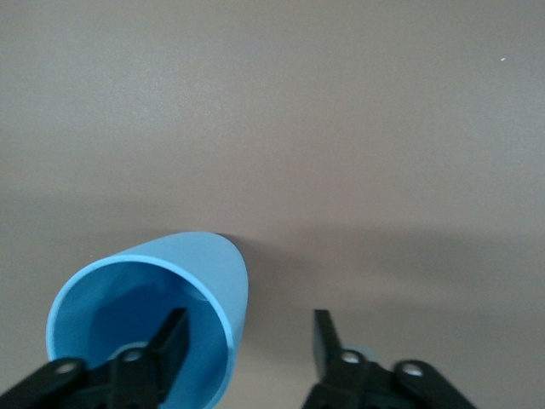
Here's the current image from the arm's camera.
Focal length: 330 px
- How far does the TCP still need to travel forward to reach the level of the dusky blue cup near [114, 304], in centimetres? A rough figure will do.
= 1
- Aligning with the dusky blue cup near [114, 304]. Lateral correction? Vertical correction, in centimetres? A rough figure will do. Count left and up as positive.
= (7, 1)
